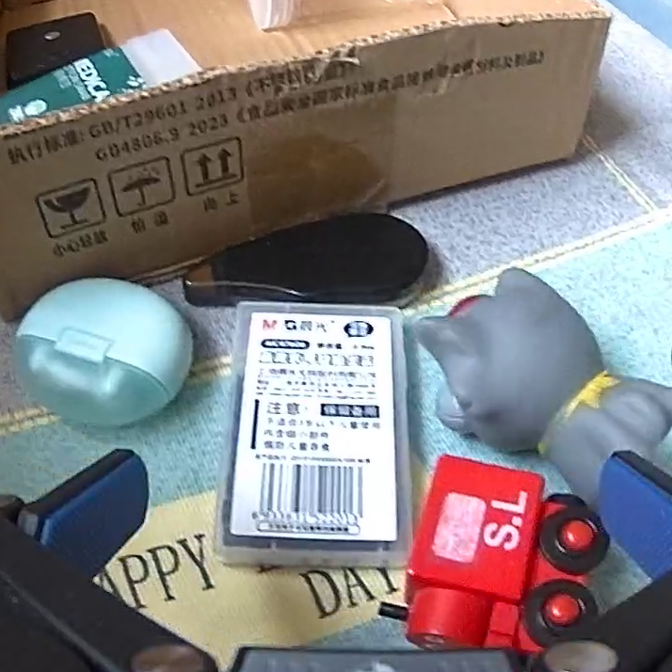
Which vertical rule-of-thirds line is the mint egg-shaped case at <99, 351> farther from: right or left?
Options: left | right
right
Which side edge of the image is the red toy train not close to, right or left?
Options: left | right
left
